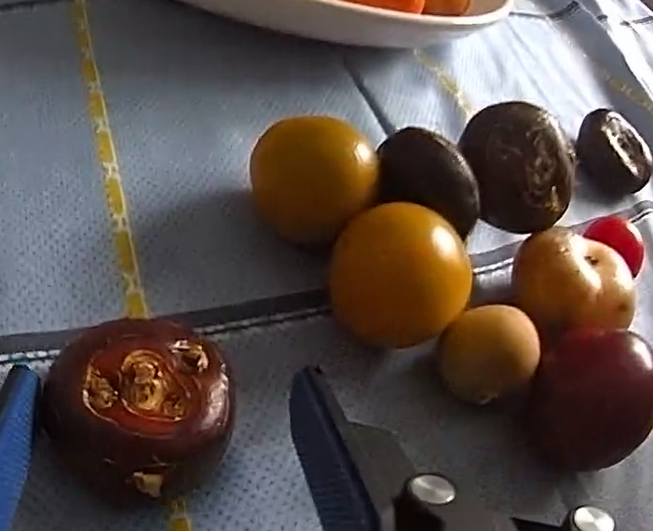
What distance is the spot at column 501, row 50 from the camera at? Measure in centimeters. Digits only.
30.3

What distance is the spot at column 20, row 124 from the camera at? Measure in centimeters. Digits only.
16.5

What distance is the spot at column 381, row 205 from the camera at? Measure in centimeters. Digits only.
14.8

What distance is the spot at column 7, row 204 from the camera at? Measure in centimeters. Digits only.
14.6

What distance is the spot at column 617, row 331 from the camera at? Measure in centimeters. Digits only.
14.8

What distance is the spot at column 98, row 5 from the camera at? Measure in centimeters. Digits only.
21.6

